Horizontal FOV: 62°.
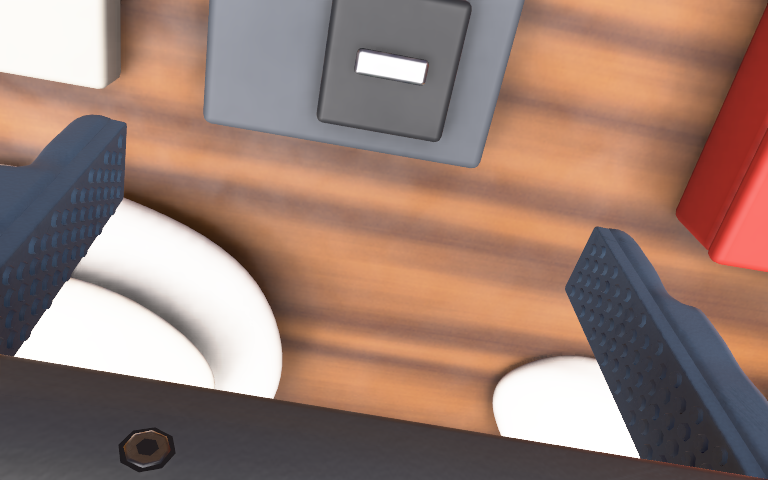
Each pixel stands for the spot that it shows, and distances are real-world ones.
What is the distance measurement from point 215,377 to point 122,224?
8.5 cm

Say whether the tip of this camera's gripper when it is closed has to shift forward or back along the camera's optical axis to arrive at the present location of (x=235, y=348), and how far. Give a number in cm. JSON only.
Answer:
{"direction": "forward", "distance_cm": 15.4}

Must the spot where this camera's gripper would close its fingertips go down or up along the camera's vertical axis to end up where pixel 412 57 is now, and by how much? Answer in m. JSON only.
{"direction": "up", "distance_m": 0.063}

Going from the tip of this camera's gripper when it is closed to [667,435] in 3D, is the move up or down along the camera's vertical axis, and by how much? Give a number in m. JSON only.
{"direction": "down", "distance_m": 0.041}

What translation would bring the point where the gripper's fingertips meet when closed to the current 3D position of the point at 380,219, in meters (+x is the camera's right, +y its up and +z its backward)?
(0.003, 0.003, -0.162)

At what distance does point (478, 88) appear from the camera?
0.259 meters

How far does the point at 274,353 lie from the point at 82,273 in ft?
0.316

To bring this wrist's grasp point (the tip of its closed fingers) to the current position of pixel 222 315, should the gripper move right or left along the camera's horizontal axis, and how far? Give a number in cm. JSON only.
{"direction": "left", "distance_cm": 7.1}

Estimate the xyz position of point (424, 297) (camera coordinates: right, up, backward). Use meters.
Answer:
(0.021, -0.030, -0.337)

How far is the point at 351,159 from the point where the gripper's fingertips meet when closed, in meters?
0.151

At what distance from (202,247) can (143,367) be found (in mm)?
59

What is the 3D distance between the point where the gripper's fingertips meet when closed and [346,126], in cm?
11.2

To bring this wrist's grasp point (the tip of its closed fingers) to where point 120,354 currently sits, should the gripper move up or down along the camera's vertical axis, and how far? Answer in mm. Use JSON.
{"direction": "down", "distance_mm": 57}

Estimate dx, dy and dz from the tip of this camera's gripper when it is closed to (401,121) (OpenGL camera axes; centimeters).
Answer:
(1.2, 4.1, -10.3)

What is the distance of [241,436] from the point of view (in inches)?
2.38

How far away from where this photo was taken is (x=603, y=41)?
0.276 meters

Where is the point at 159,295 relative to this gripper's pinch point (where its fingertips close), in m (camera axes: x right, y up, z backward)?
(-0.098, -0.032, -0.139)

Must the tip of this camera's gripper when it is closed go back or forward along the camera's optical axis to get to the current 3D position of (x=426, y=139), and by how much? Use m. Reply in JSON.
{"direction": "forward", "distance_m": 0.107}

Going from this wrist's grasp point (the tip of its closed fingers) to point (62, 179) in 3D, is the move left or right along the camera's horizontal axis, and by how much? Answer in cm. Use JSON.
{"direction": "left", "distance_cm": 5.3}

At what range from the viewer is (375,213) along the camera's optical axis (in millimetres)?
313
